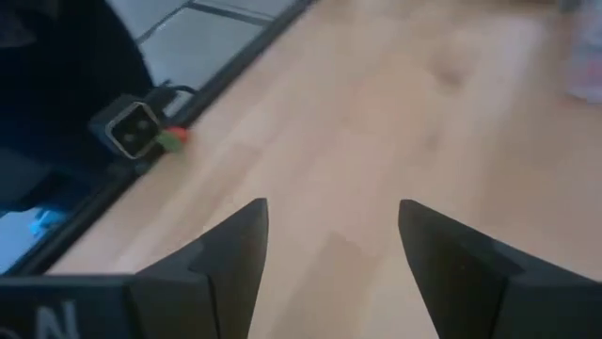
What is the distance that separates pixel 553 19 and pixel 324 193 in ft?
1.182

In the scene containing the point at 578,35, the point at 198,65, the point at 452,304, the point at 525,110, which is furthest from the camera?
the point at 198,65

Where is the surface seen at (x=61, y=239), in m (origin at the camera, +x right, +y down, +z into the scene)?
(-0.206, 0.061, 0.259)

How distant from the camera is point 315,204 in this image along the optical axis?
0.843 feet

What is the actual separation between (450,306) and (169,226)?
0.239 meters

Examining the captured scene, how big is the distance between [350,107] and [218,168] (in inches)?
5.71

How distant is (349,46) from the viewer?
378 millimetres

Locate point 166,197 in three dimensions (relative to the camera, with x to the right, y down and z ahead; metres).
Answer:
(-0.124, 0.027, 0.278)

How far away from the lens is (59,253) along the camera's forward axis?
0.845 ft

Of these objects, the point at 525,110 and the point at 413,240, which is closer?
the point at 413,240

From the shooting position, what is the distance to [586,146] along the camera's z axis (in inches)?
10.26

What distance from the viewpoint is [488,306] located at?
6.0 centimetres

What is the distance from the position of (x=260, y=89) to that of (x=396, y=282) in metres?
0.245

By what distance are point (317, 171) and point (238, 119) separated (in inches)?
4.34

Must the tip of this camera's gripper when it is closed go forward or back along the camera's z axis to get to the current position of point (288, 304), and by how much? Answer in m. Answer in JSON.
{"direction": "forward", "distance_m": 0.105}

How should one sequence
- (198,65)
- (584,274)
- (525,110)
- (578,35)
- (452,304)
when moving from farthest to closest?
(198,65)
(578,35)
(525,110)
(584,274)
(452,304)

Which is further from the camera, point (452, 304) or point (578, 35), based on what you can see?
point (578, 35)

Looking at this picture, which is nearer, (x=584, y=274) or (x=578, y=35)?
(x=584, y=274)

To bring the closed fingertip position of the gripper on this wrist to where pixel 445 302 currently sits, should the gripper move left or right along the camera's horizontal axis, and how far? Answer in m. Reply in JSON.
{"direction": "right", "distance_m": 0.025}

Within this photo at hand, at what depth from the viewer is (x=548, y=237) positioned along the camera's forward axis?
0.221 m

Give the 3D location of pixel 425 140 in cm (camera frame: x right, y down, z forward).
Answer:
(11.3, -2.5, 28.2)

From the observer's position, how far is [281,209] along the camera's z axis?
10.15 inches

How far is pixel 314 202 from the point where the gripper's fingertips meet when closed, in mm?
149

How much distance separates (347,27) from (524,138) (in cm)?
24.7

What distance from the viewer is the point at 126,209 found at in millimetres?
274

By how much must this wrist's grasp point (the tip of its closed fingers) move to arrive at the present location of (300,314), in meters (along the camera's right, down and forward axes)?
(-0.012, 0.081, 0.100)

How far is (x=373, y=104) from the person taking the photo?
0.317 m
